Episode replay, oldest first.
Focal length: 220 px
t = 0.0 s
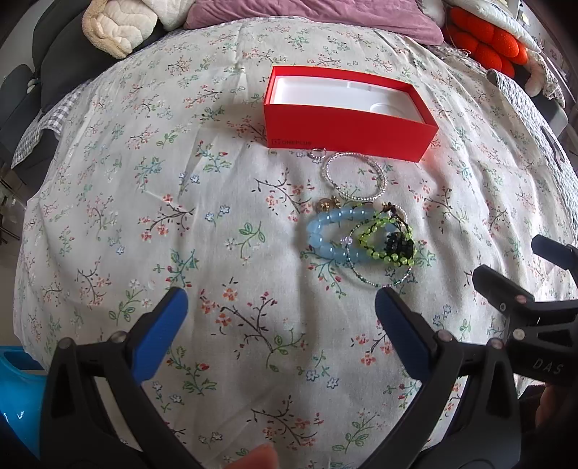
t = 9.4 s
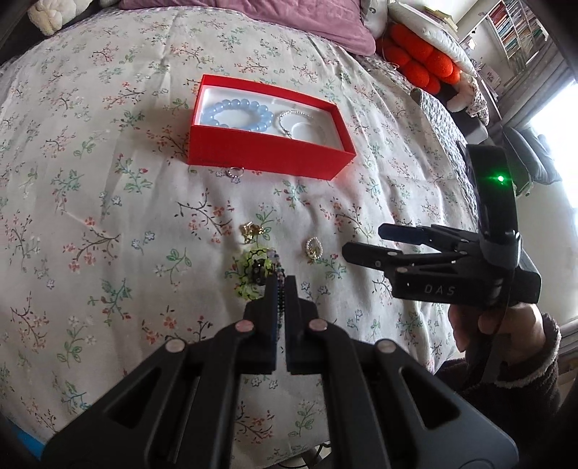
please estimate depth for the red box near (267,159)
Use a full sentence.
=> The camera sees the red box near (267,159) at a depth of 0.226 m.
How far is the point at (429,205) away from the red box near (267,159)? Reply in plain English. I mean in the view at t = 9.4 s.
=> Straight-line distance, the point at (429,205) to the red box near (267,159): 0.325 m.
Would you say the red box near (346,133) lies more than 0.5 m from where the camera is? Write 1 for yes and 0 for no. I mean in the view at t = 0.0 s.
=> 0
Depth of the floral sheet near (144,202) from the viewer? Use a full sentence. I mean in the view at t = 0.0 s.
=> From where the picture was taken, the floral sheet near (144,202) is about 0.198 m away.
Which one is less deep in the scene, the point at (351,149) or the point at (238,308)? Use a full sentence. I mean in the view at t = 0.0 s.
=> From the camera's viewpoint, the closer of the point at (351,149) and the point at (238,308) is the point at (238,308).
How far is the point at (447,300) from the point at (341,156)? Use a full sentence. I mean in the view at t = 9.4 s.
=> The distance separating the point at (447,300) and the point at (341,156) is roughly 0.185 m.
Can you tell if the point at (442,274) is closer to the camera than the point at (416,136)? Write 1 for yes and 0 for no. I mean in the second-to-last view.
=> 1
